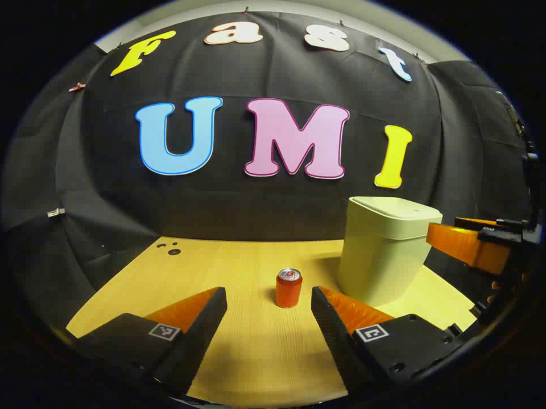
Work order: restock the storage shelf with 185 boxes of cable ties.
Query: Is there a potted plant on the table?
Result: No, there is no potted plant on the table.
Query: Please determine whether point (284,225) is closer to the camera than point (259,98).
Result: No
Query: When you look at this photo, can you tell me which of the two, point (241,308) or the square black-and-white marker tag near (371,333), is positioned farther away from the camera that took it?
Result: point (241,308)
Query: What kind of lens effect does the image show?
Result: Wide fisheye distortion with dark corners.
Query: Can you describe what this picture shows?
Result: A gripper with orange and black fingers faces a small red can on a wooden surface, with a pale bin to the right and colorful letters reading "Fast UMI" on a black cloth backdrop.
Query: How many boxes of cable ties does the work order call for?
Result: The work order calls for 185 boxes of cable ties.
Query: Identify the one closer to the camera: point (319,107) or point (271,230).
Result: Should be point (319,107).
